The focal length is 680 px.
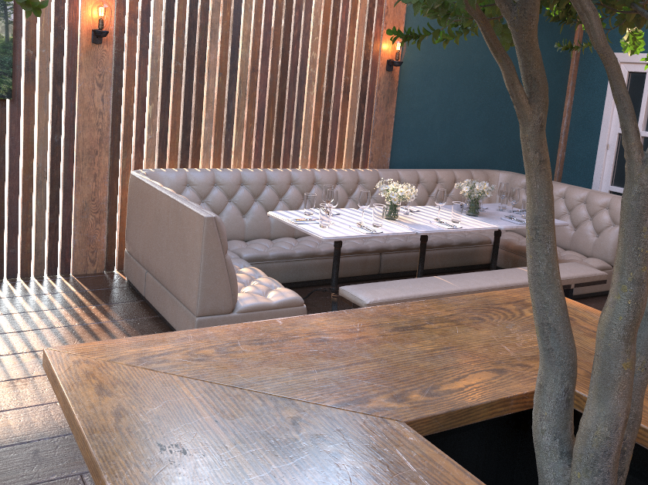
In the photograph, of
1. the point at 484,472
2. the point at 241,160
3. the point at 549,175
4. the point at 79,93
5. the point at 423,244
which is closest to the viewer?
the point at 549,175

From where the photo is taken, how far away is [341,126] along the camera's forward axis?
6304 millimetres

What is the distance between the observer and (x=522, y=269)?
5207 millimetres

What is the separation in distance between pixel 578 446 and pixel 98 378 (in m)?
1.02

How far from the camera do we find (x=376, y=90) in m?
6.40

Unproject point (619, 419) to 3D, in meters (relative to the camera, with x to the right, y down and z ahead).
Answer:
(0.55, 0.33, 1.32)

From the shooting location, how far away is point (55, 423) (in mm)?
3246

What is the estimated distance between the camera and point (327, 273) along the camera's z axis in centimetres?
564

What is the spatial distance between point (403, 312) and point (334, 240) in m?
2.30

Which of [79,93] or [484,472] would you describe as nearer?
[484,472]

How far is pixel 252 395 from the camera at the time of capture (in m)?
1.56

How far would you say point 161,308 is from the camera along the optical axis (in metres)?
4.54

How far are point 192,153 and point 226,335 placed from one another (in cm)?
393

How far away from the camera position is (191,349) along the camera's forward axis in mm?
1768

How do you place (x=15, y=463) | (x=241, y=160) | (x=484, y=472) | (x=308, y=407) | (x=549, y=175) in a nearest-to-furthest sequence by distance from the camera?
(x=549, y=175), (x=308, y=407), (x=484, y=472), (x=15, y=463), (x=241, y=160)

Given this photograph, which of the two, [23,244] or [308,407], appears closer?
[308,407]

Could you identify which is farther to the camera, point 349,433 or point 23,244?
point 23,244

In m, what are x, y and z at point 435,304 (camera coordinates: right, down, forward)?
(0.37, 0.20, 2.31)

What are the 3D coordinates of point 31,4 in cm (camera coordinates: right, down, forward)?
(-55, -45, 124)

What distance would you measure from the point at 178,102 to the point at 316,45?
4.52 feet

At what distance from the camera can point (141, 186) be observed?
483cm

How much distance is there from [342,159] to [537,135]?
5084mm

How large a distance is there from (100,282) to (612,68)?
186 inches
